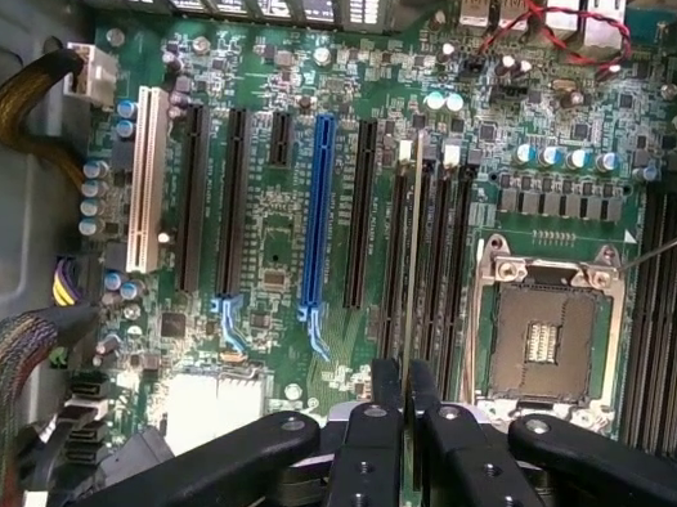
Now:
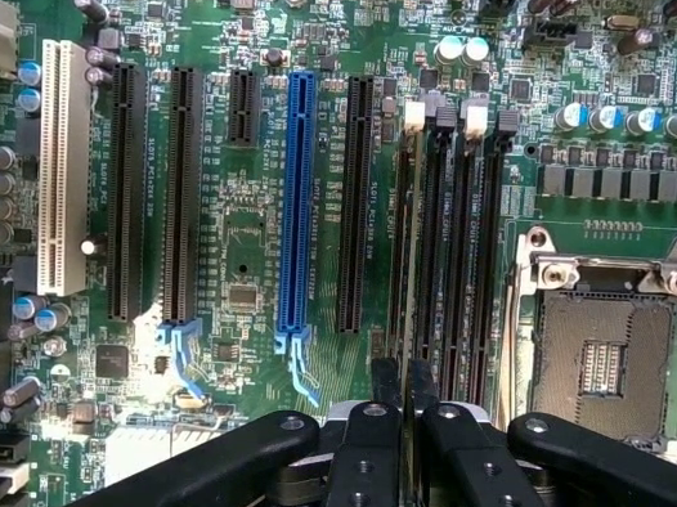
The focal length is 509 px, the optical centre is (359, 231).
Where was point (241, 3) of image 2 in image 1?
[282, 61]
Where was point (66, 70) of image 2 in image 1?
[155, 108]
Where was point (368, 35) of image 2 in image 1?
[375, 88]
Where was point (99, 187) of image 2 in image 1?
[170, 193]
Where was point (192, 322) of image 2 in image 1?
[236, 297]
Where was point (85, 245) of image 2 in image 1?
[161, 236]
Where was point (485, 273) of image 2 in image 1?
[456, 268]
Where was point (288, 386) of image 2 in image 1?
[306, 348]
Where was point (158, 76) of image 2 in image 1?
[218, 113]
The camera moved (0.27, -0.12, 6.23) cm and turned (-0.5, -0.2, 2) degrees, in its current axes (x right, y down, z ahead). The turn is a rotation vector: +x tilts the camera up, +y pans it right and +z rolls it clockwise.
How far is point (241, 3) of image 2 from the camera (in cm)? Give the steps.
Same point in image 1: (282, 61)
Lens distortion: small
With the camera's turn undone = (282, 61) rotated by (0.5, 0.2, -2) degrees = (278, 59)
Disparity in y = 59 - 3 = 56 px
Pixels from centre = 59 - 231 = -172 px
Depth = (focal length · move down - pixels from centre · move ahead) / disparity = (509 · (-0.12) - (-172) · 6.23) / 56 = (-61.08 - (-1071.56)) / 56 = 1010.48 / 56 = 18.0 cm
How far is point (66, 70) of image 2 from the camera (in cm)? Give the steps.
Same point in image 1: (155, 108)
Lens distortion: small
With the camera's turn undone = (155, 108) rotated by (0.5, 0.2, -2) degrees = (152, 111)
Disparity in x = 152 - 66 = 86 px
Pixels from centre = 152 - 359 = -207 px
Depth = (focal length · move right - pixels from centre · move ahead) / disparity = (509 · 0.27 - (-207) · 6.23) / 86 = (137.43 - (-1289.61)) / 86 = 1427.04 / 86 = 16.6 cm
